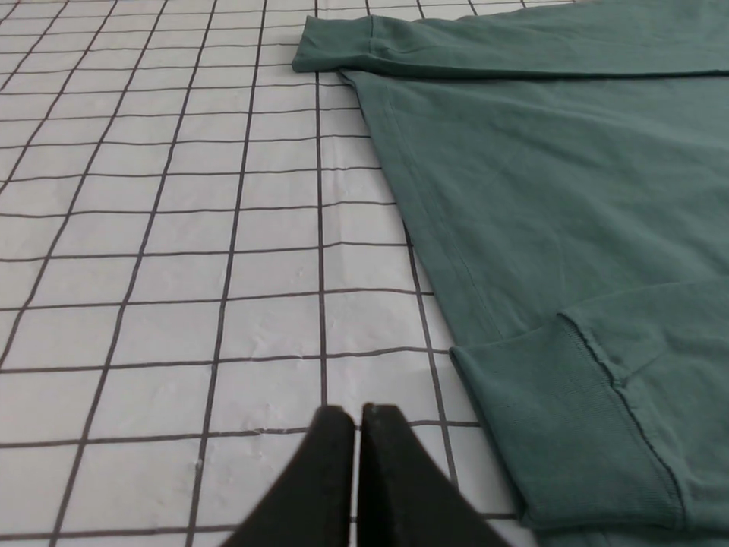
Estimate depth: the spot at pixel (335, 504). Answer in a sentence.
Seen from the camera, the spot at pixel (335, 504) lies at a depth of 8.3 cm.
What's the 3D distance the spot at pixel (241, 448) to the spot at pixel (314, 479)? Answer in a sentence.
The segment joining the spot at pixel (241, 448) and the spot at pixel (314, 479) has a length of 18.3 cm.
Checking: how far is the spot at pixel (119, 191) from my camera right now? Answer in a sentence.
In camera coordinates, the spot at pixel (119, 191) has a depth of 40.0 cm.
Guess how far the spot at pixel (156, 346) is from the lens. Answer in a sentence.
The distance from the camera to the spot at pixel (156, 346) is 30.4 cm.
